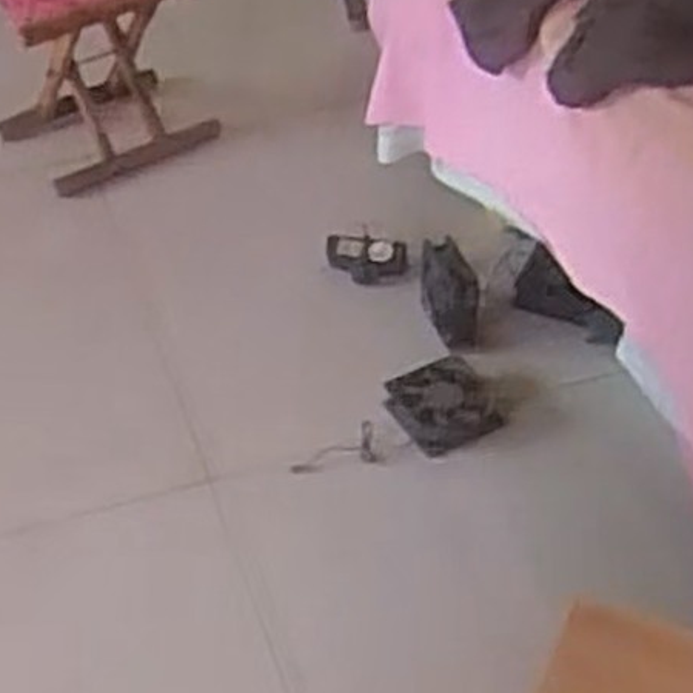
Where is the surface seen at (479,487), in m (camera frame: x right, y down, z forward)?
(0.156, 0.166, 1.423)

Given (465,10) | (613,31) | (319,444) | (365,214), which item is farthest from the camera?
(365,214)

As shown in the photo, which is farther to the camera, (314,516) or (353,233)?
(353,233)

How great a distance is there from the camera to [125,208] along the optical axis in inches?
73.38

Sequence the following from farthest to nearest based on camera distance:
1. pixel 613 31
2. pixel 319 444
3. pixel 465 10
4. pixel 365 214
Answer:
1. pixel 365 214
2. pixel 319 444
3. pixel 465 10
4. pixel 613 31

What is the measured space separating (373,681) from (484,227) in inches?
26.10

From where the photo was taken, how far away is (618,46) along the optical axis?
1.186 m

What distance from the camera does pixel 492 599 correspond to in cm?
131.2

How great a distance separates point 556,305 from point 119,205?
2.264ft

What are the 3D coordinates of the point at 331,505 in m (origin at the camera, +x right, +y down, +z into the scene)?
(-0.018, 0.188, 1.420)

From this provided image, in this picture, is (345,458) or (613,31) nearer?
(613,31)

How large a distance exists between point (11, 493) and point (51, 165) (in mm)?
662

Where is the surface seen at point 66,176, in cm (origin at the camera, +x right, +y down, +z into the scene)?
(-44.5, -27.0, 190.8)

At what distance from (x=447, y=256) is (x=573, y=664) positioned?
742 mm

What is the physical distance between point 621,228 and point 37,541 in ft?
2.449

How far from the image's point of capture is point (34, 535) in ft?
4.614

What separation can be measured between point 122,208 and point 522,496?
81.8 cm

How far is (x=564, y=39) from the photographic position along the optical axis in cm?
125.0

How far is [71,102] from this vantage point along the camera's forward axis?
6.605 feet

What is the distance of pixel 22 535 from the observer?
1.407m

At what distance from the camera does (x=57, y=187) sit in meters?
1.912

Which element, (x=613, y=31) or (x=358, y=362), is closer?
(x=613, y=31)

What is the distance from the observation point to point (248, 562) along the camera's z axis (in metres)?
1.369
